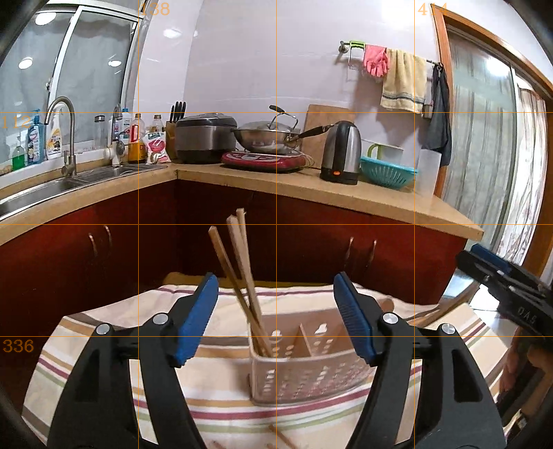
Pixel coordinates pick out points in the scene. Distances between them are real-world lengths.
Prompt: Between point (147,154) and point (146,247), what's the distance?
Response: 0.493 meters.

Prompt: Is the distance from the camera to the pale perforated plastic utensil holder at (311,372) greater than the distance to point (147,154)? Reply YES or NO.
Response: NO.

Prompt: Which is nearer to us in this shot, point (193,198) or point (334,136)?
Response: Point (334,136).

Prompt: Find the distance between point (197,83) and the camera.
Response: 1.218 meters.

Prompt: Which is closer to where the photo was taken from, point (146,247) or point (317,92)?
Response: Point (146,247).

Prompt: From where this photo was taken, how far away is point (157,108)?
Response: 1.106 meters.

